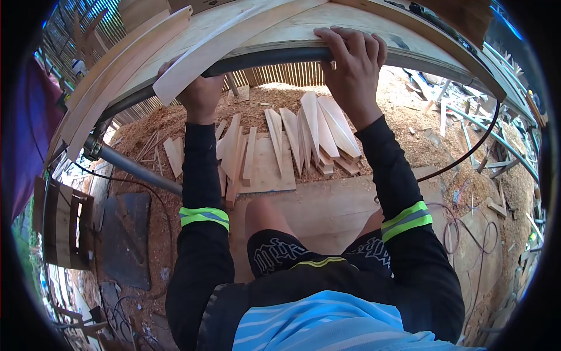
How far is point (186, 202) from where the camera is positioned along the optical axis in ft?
1.187

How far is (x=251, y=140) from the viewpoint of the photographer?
1164 mm

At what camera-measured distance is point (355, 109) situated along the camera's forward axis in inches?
9.70

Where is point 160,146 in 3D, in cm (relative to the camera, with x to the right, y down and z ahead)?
(-95.9, -18.4, 124.1)

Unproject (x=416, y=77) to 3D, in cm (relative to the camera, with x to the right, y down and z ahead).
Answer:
(173.5, -114.4, 152.3)

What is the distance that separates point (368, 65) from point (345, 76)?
42mm

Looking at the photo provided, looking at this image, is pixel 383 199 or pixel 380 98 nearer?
pixel 383 199

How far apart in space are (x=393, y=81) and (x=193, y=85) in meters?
2.175

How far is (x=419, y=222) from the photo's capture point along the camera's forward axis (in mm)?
236

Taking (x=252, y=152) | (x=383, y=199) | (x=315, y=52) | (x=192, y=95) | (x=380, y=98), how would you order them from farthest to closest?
(x=380, y=98)
(x=252, y=152)
(x=383, y=199)
(x=192, y=95)
(x=315, y=52)

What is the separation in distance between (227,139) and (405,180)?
102.7cm

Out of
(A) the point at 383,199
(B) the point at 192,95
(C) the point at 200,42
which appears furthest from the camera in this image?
(A) the point at 383,199

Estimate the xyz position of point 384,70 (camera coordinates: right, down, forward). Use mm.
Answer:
(1250, -1145, 1595)

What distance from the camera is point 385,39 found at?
0.624ft

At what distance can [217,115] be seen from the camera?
137.0 centimetres

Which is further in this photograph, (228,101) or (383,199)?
(228,101)

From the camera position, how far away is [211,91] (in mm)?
271

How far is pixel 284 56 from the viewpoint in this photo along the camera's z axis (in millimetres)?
250

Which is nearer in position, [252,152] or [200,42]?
[200,42]

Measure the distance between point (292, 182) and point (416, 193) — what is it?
77.7 centimetres

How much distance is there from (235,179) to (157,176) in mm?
518

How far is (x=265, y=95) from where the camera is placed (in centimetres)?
139.5

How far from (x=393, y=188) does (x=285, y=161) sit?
32.44 inches
